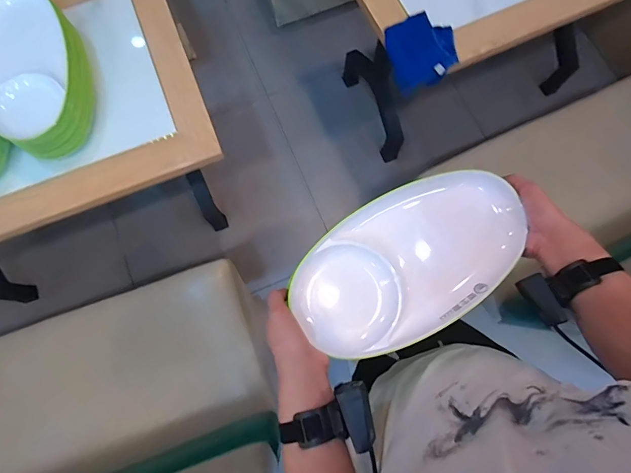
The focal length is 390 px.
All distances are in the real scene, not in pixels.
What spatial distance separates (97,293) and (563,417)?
68.83 inches

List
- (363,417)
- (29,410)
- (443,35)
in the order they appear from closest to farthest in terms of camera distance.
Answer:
(363,417) → (443,35) → (29,410)

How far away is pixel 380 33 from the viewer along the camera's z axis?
1002 mm

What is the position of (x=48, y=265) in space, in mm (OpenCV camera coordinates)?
(-1037, 112, 1504)

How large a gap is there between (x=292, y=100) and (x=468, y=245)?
4.641 feet

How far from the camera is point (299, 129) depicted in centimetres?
174.3

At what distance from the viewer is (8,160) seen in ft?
2.77

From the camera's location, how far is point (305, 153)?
172.3 cm

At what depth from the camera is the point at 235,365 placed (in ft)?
3.63

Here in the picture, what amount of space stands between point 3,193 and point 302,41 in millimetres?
1430

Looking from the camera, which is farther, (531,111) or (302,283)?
(531,111)

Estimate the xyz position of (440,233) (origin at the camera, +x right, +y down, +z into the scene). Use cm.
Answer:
(18.3, -0.5, 56.7)

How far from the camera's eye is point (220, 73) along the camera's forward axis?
1.82 m

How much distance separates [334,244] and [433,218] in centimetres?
15.7

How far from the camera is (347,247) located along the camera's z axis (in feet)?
1.73

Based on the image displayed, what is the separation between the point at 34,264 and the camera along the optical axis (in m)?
1.47

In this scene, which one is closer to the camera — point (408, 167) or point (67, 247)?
point (67, 247)

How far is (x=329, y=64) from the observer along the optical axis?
1.86 metres

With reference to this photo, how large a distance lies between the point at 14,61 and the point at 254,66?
119.1cm

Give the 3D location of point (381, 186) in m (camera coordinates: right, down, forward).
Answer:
(0.291, -0.220, 1.710)

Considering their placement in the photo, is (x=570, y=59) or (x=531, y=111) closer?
(x=570, y=59)

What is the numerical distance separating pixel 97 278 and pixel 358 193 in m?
1.17

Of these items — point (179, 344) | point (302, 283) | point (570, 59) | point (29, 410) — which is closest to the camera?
point (302, 283)
